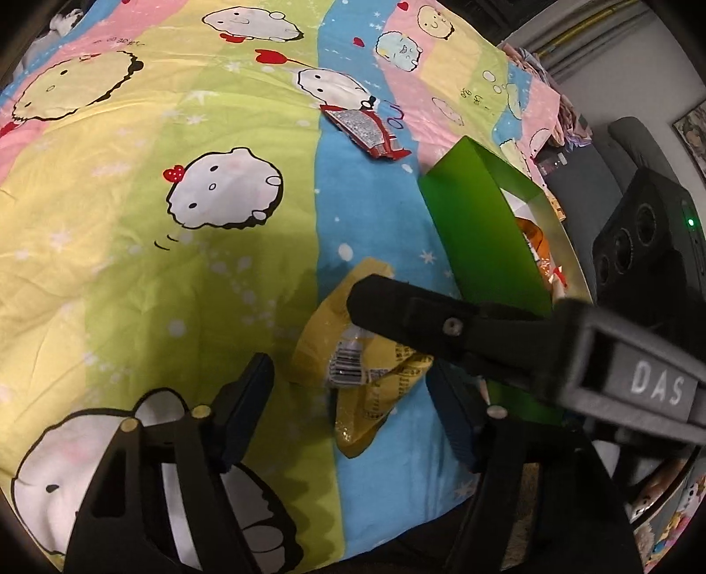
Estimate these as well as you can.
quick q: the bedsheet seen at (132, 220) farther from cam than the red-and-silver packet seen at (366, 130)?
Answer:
no
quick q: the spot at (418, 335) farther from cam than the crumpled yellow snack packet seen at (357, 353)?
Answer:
no
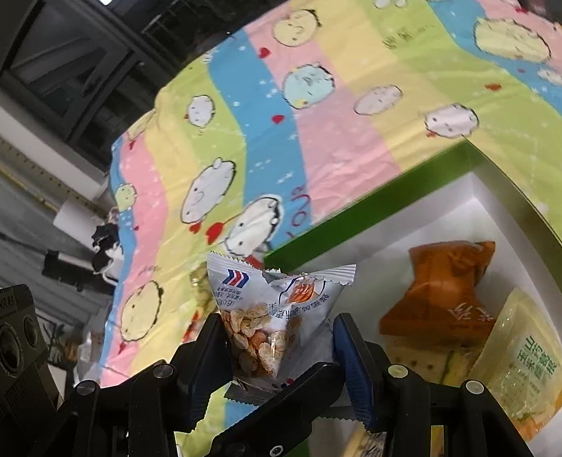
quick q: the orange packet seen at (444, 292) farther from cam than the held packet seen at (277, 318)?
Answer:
yes
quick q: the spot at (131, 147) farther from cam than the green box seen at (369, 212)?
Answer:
yes
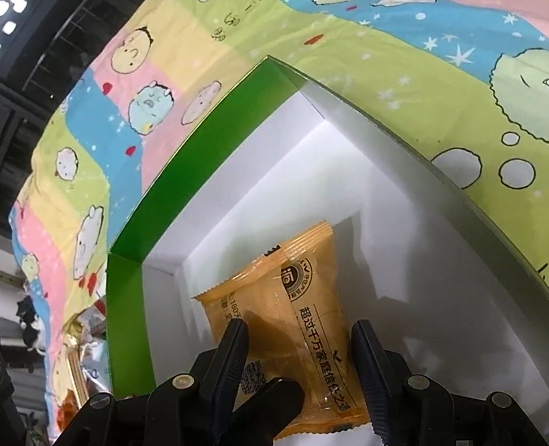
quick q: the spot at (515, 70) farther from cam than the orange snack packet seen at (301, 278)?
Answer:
yes
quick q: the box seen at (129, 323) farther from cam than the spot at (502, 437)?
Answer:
yes
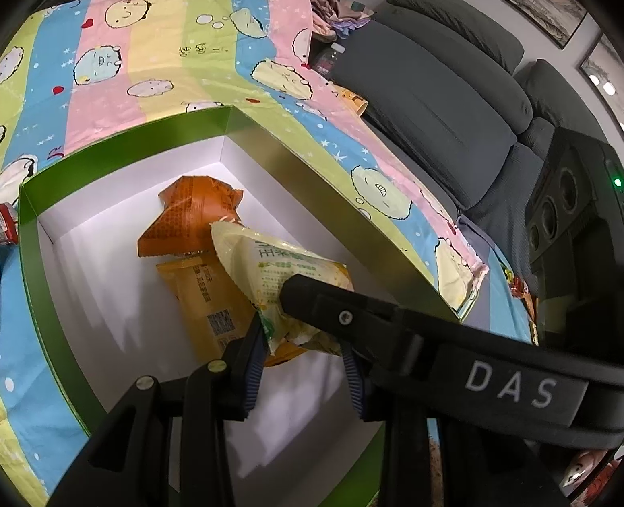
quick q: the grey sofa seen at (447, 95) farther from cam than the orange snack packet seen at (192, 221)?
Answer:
yes
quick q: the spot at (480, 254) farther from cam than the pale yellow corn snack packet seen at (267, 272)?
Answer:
yes
